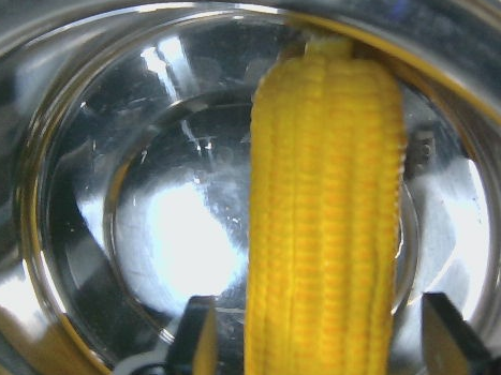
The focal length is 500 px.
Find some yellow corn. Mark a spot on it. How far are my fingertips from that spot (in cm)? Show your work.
Where the fingertips would meet: at (317, 317), depth ≈ 16.0 cm
Yellow corn: at (326, 113), depth ≈ 14.9 cm
Ahead = object depth - fingertip depth = 14.9 - 16.0 = -1.1 cm
Right of the fingertips ≈ 0.2 cm
Down from the fingertips ≈ -6.5 cm
Distance = sqrt(ahead^2 + right^2 + down^2) = sqrt((-1.1)^2 + 0.2^2 + (-6.5)^2) = 6.6 cm
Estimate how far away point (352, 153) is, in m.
0.149
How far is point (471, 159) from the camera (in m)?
0.177
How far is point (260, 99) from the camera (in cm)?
15.9
